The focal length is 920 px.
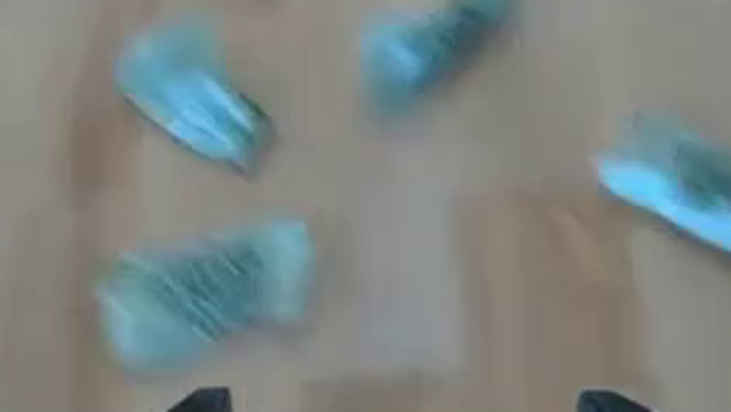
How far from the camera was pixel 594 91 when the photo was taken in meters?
0.257

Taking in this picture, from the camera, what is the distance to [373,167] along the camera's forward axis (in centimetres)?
25.5

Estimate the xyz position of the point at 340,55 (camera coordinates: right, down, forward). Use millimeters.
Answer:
(-8, -45, 277)

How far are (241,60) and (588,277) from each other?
0.124 m

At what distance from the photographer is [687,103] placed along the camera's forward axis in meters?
0.251

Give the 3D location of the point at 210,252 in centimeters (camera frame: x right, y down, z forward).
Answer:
(-4.2, 1.3, 24.5)

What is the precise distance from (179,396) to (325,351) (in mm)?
39

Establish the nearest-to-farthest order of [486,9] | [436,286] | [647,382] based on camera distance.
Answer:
[647,382] → [436,286] → [486,9]

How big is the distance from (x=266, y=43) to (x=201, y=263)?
0.256 feet

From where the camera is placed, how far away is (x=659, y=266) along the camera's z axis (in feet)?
0.747

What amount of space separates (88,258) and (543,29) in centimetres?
14.5

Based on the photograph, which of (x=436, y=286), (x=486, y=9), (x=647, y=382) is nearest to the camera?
(x=647, y=382)

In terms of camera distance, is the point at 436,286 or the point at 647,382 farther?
the point at 436,286

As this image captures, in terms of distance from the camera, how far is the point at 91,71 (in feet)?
0.948

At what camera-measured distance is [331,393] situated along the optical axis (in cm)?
22.3

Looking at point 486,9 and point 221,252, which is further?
point 486,9

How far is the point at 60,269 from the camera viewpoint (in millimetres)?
253

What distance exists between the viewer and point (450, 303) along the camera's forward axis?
231mm

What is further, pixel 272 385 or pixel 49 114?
pixel 49 114

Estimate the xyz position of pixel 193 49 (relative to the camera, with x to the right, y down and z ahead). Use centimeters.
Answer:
(-5.3, -4.8, 28.3)

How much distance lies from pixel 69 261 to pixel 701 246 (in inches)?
6.61

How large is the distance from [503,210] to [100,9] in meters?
0.152

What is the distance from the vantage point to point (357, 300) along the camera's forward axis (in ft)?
0.770
